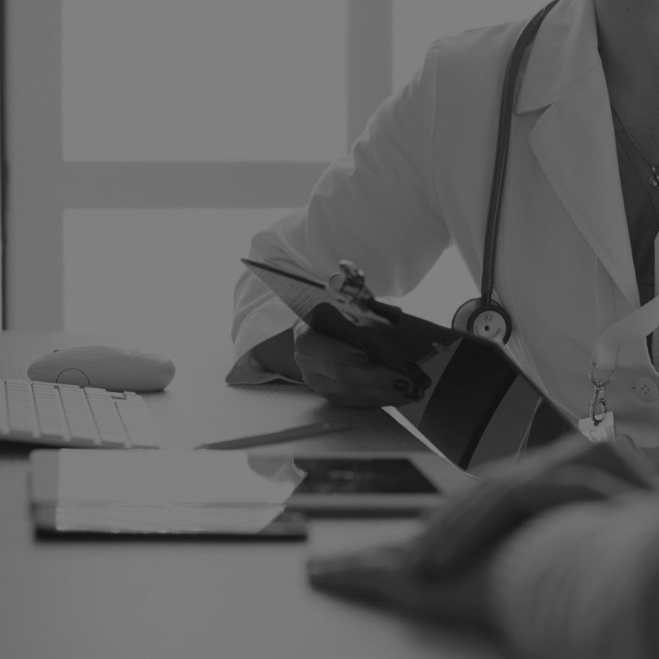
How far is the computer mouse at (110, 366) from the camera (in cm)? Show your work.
Edges: (33, 361), (175, 375)
Actual span ≈ 13.1 cm
Span in the image = sqrt((175 - 33)^2 + (375 - 361)^2) = 143 px
Focal length ≈ 1350 px
Depth = focal length * actual span / span in the image = 1350 * 13.1 / 143 = 123.7 cm
